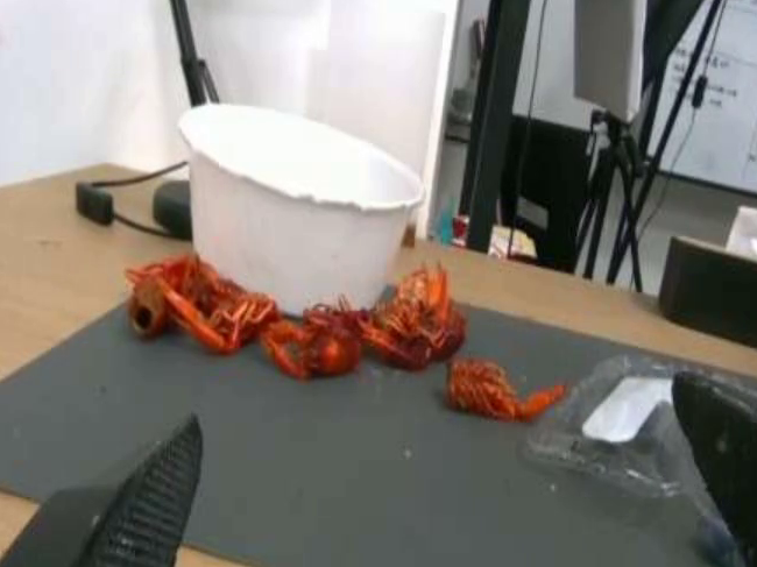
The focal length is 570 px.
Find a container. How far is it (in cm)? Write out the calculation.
Location: (303, 207)
Endpoints: (190, 171), (395, 255)
Apparent size = sqrt((395 - 190)^2 + (255 - 171)^2) = 222 px
Physical size ≈ 17.9 cm
Depth = focal length * physical size / apparent size = 570 * 17.9 / 222 = 46.0 cm
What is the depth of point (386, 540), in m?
0.289
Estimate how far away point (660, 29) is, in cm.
122.3
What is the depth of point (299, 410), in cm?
37.5
